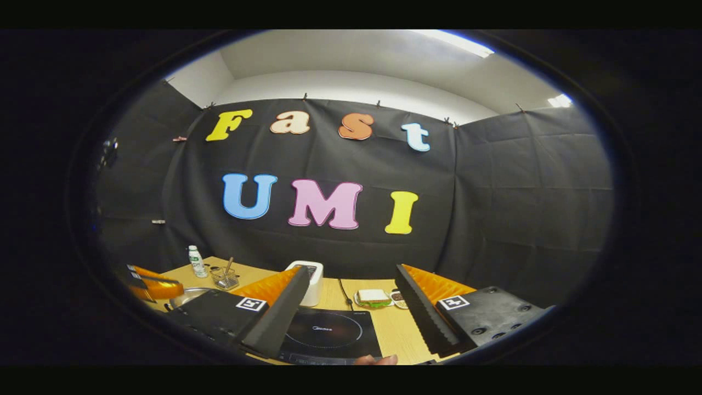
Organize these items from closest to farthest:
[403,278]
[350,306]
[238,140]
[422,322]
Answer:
[422,322], [403,278], [350,306], [238,140]

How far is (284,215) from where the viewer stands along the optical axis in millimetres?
781

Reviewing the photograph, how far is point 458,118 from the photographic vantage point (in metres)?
0.838

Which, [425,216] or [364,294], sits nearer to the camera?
[364,294]

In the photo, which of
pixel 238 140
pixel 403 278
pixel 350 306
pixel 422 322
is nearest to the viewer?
pixel 422 322

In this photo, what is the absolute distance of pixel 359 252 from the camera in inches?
32.26

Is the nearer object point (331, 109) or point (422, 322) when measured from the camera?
point (422, 322)

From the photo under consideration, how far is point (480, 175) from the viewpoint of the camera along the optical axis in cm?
68.1

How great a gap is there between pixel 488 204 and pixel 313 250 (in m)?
0.970

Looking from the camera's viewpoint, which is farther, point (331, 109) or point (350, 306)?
point (331, 109)

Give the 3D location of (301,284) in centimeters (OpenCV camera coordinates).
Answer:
(-4.2, 7.2, 12.4)

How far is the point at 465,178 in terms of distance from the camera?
0.778 metres

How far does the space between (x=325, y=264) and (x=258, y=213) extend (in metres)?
0.463

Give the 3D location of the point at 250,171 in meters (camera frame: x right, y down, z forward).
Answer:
(-0.547, -0.240, 0.753)

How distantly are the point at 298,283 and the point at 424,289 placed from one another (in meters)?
0.097

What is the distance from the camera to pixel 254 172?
755 mm

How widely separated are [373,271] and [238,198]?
87.0 centimetres

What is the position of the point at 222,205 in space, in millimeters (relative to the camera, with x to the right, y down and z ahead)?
(-755, -36, 742)

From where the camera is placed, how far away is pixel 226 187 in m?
0.739

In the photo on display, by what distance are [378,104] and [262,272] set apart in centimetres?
126.2

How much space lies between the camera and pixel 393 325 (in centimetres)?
38.7

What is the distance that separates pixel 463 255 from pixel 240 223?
4.162 feet

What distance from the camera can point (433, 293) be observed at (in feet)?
0.278
